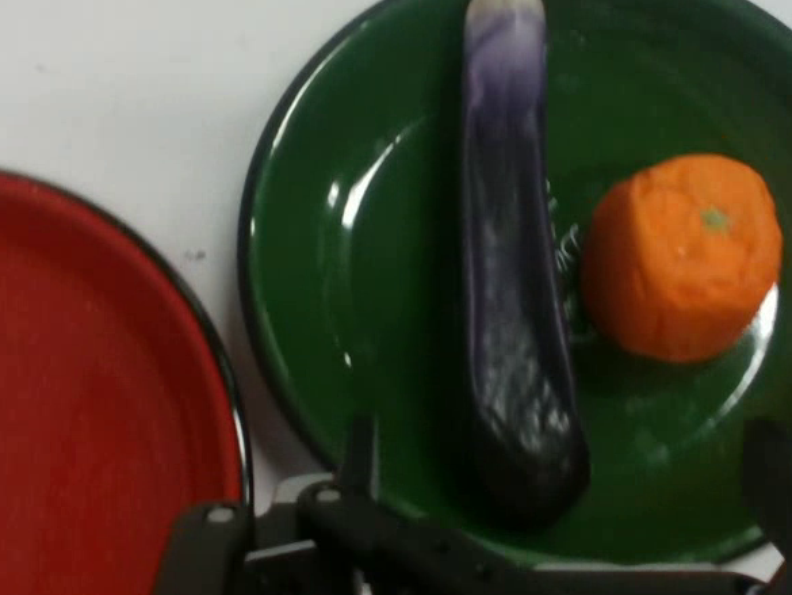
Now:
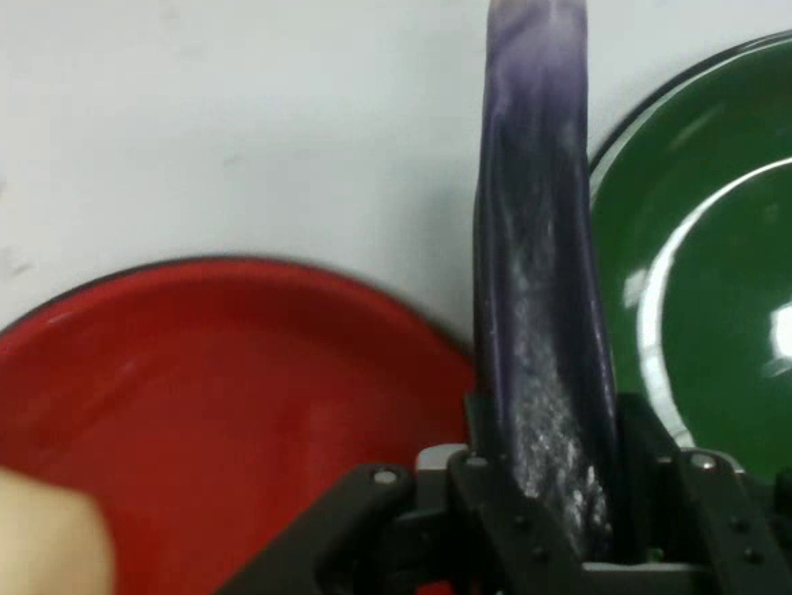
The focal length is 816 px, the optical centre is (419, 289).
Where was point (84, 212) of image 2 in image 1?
out of view
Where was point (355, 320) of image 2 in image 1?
[56, 229]
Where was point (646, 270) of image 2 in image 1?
[352, 187]
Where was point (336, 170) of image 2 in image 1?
[65, 88]
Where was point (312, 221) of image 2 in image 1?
[37, 138]
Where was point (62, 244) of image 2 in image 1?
out of view
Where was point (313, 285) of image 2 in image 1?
[12, 193]
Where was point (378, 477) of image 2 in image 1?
on the gripper
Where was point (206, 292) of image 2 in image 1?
out of view
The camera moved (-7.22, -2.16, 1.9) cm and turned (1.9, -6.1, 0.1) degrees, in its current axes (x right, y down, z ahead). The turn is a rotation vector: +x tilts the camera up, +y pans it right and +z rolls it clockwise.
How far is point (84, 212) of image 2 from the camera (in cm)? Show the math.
Match in image 1: out of view, so can't triangulate
Depth ≈ 33.4 cm
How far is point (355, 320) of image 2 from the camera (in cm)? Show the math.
Match in image 1: (56, 229)
Lens distortion: small
Corrected for the turn = (56, 229) rotated by (-1.9, 6.1, -0.1) degrees = (156, 259)
Shift in x = 156 - 355 = -199 px
Pixels from centre = 156 - 419 = -263 px
Depth = (focal length · move right - pixels from centre · move ahead) / shift = (816 · (-7.22) - (-263) · 1.9) / (-199) = (-5891.52 - (-499.7)) / (-199) = -5391.82 / (-199) = 27.1 cm
